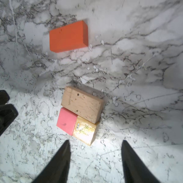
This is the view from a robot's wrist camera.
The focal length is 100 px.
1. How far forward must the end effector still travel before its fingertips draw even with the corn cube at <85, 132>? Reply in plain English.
Approx. 0.037 meters.
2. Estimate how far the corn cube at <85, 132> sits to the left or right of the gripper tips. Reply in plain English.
It comes to 0.013 meters left.
